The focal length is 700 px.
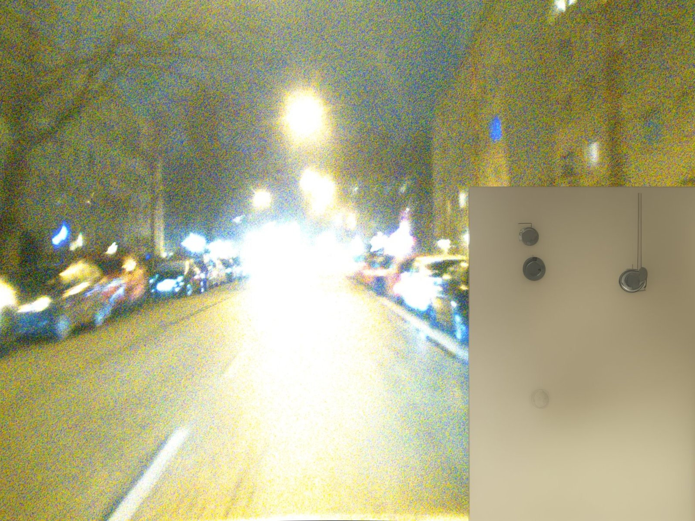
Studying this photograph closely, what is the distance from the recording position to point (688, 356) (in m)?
4.22

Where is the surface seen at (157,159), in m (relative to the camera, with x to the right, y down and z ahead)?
(-11.09, -5.60, 40.77)

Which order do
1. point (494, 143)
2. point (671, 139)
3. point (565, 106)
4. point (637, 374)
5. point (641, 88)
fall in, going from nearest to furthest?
point (637, 374) → point (671, 139) → point (641, 88) → point (565, 106) → point (494, 143)

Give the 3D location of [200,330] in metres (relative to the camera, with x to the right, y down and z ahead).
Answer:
(-3.02, 1.36, 14.32)

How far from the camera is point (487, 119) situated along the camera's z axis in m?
44.1

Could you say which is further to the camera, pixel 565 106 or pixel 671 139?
pixel 565 106

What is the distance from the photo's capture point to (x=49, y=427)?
245 inches

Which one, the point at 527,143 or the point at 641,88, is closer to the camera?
the point at 641,88

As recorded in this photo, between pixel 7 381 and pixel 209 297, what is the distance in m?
18.7

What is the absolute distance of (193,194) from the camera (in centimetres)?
4205

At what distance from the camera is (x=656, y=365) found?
5630mm

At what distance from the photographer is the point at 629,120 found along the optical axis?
91.1 ft

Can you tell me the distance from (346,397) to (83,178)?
52.2 meters

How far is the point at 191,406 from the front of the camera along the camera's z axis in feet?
23.4

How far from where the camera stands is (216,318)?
53.4ft

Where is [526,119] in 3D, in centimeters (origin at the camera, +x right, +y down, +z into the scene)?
(977, -736, 3844)

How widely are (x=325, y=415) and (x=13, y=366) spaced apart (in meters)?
5.59

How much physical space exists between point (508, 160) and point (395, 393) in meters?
32.6

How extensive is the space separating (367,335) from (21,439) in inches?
328

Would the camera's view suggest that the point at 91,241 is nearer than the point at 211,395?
No

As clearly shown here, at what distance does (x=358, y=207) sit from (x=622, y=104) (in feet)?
104

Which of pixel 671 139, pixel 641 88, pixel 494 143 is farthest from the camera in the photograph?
pixel 494 143

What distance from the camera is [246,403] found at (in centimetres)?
727
